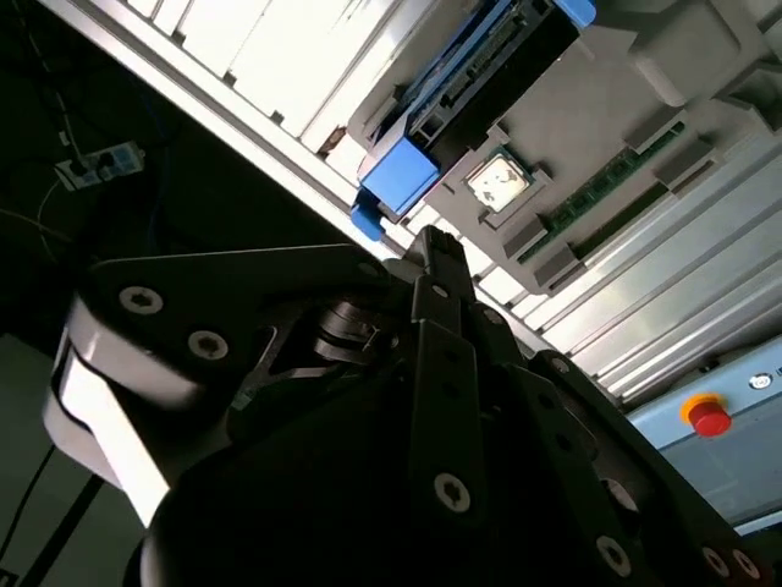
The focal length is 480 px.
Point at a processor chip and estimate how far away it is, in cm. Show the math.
Pixel: (497, 180)
Opposite edges: (478, 198), (517, 165)
Size in the image = sqrt((517 - 478)^2 + (198 - 165)^2) = 51 px
Actual size ≈ 3.5 cm
Distance = focal length * actual size / size in the image = 480 * 3.5 / 51 = 32.9 cm
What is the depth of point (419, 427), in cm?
7.5
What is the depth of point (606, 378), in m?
0.452
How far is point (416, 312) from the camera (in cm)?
11.1
